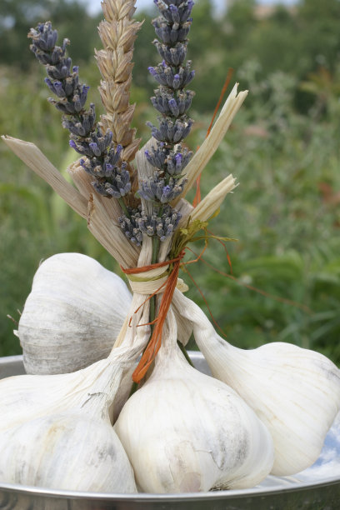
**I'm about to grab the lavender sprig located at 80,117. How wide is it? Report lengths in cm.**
1.2 cm.

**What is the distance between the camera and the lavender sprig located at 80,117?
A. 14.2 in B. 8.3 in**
A. 14.2 in

